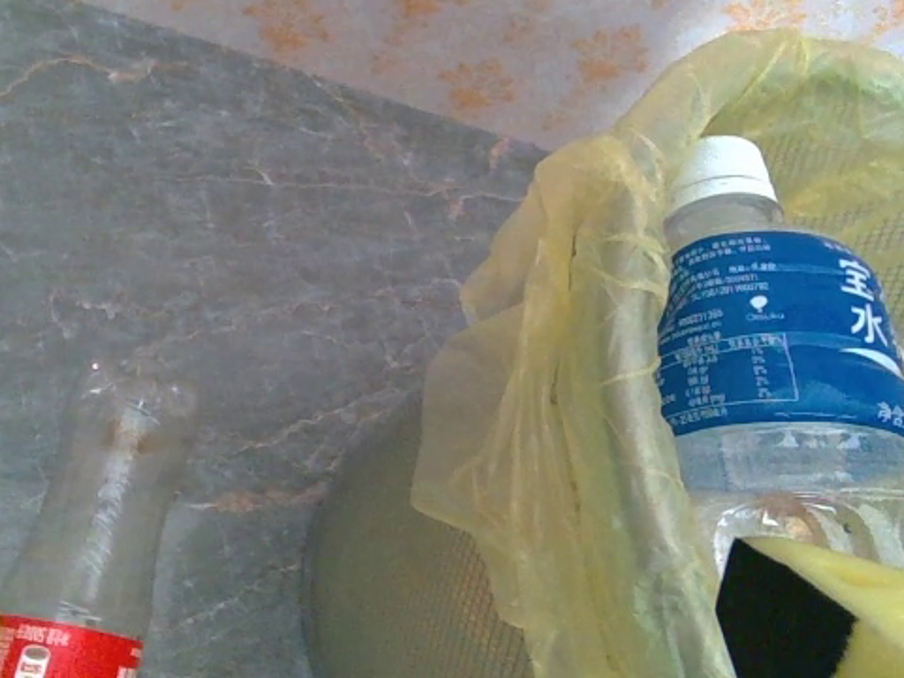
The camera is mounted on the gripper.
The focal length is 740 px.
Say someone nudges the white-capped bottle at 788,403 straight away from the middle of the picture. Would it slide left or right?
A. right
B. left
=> A. right
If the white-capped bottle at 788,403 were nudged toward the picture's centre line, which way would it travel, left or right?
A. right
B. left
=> B. left
